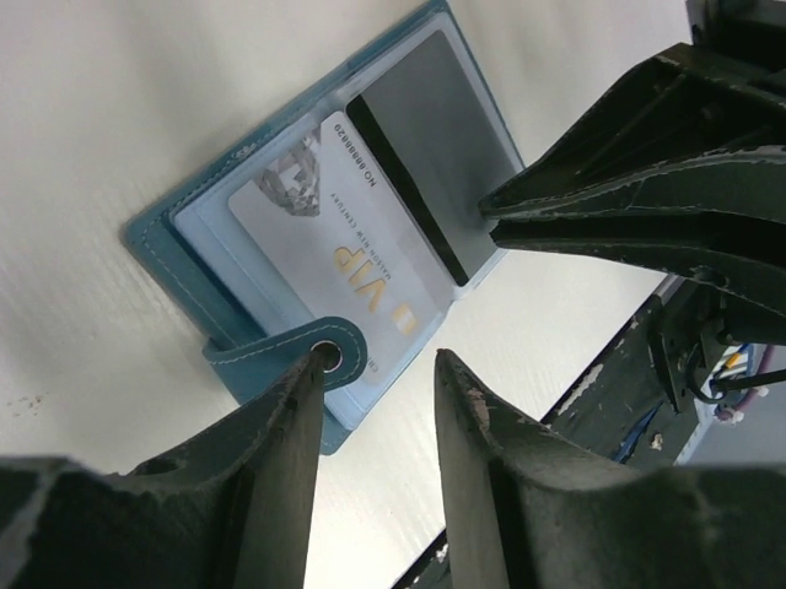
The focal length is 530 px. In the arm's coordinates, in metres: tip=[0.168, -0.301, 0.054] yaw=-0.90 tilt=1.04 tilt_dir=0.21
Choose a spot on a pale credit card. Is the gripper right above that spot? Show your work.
Pale credit card: pixel (319, 211)
Going straight down, the gripper lands at: (365, 360)
Error right in the picture ≈ 0.002 m
Error up in the picture ≈ 0.047 m
Picture right, in the arm's axes = (cos(yaw), sin(yaw)) = (cos(-0.90), sin(-0.90)) = (0.622, -0.783)
Picture up, in the arm's axes = (-sin(yaw), cos(yaw)) = (0.783, 0.622)
Move = error right · picture right + error up · picture up = 0.002 · (0.622, -0.783) + 0.047 · (0.783, 0.622) = (0.038, 0.028) m
New position = tip + move = (0.168, -0.301) + (0.038, 0.028) = (0.206, -0.273) m
Length of the move = √(0.038² + 0.028²) = 0.047 m
Lined up (within 0.02 m)? 0.047 ≥ 0.02, so no
